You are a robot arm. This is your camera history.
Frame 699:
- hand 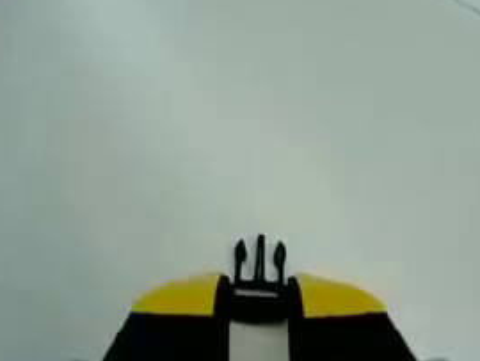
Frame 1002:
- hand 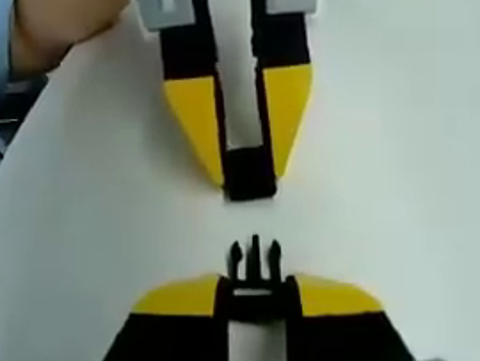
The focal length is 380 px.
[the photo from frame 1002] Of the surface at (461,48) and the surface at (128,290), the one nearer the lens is the surface at (128,290).
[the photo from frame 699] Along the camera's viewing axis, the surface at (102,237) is 15 cm out.
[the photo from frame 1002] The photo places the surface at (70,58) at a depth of 26 cm.
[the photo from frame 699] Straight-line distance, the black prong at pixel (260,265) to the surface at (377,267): 5 cm.
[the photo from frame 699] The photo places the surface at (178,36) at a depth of 22 cm.
